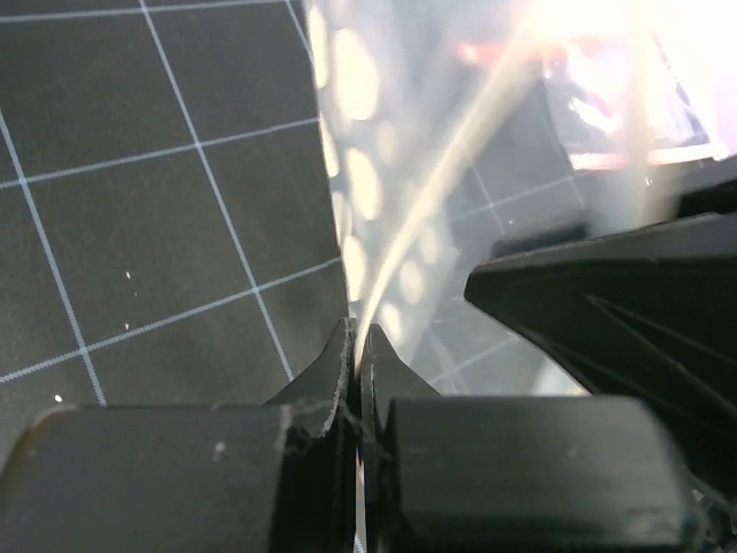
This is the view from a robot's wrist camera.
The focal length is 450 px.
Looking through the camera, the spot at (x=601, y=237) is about 11 centimetres away.
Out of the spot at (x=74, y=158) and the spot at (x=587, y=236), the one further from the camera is the spot at (x=74, y=158).
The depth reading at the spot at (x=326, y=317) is 31 centimetres.
